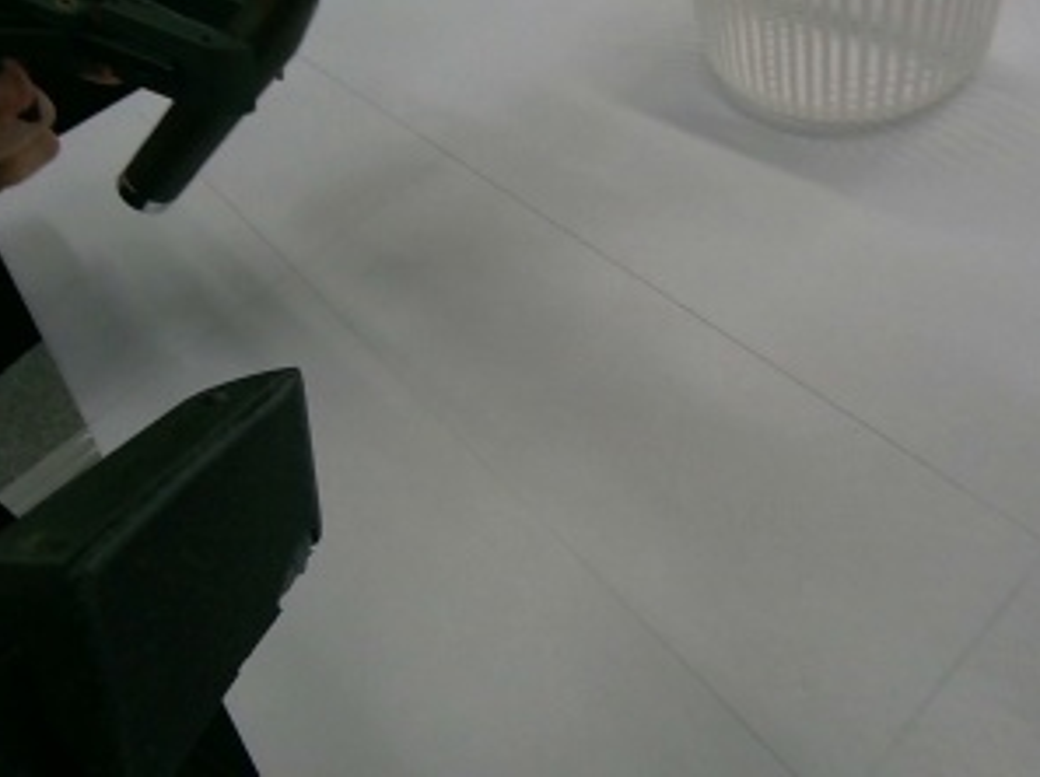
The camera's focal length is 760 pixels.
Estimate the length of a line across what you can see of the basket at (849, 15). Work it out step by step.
Actual size ≈ 11.7 cm
Edges: (698, 35), (989, 35)
Apparent size = 989 − 698 = 291 px
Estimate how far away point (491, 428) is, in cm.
27.3
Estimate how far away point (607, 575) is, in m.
0.231
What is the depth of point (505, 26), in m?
0.436
